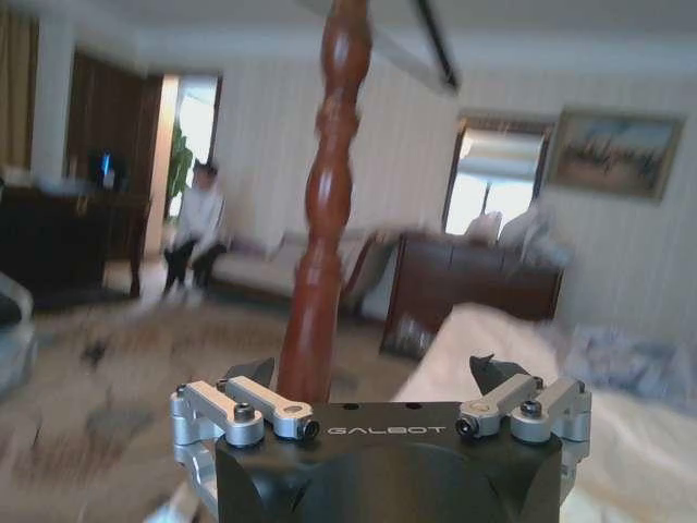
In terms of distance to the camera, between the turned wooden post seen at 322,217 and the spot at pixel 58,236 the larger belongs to the spot at pixel 58,236.
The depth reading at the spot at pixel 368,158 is three hundred eighty centimetres.
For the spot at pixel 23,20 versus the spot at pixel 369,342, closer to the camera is the spot at pixel 369,342.
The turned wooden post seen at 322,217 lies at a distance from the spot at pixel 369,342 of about two hundred sixty-nine centimetres.
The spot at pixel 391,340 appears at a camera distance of three hundred thirteen centimetres.
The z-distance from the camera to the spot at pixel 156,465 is one hundred forty-three centimetres.
